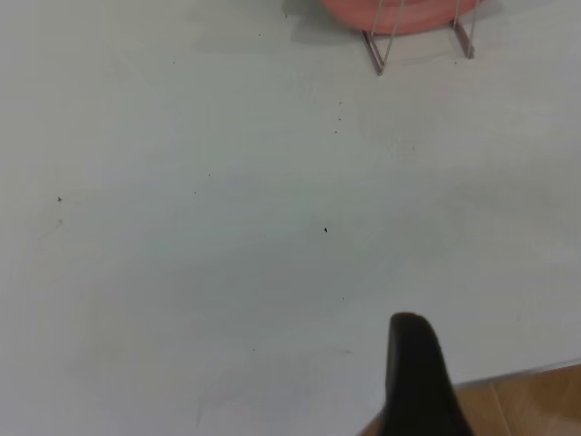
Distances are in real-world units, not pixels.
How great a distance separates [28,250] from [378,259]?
0.270 metres

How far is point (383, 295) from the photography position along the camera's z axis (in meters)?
0.446

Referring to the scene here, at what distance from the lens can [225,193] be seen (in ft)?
1.606

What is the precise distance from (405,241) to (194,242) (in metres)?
0.163

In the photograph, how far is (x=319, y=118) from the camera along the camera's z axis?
0.520 m

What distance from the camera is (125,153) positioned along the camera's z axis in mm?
510

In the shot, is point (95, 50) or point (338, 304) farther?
point (95, 50)

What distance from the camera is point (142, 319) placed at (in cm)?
44.4

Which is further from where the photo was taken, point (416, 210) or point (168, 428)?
point (416, 210)

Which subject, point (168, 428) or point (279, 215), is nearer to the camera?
point (168, 428)

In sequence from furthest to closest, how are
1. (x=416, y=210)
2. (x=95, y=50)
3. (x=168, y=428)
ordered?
(x=95, y=50) > (x=416, y=210) > (x=168, y=428)

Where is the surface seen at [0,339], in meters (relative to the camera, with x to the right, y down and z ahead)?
(-0.209, 0.087, 0.441)

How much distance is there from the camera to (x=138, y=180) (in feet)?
1.633

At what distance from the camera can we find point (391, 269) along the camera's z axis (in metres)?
0.455

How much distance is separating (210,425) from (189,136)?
0.780ft

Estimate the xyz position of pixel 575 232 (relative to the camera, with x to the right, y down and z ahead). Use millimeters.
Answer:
(218, 11, 463)

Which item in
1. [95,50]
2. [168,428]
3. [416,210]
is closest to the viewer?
[168,428]

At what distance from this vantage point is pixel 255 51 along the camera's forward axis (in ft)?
1.826

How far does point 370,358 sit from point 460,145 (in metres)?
0.197

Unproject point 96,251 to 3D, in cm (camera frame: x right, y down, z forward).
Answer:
(-15.0, 2.6, 47.0)

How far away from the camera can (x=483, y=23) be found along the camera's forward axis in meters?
0.564

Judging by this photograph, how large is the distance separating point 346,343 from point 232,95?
0.792 ft

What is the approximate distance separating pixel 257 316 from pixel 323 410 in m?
0.081
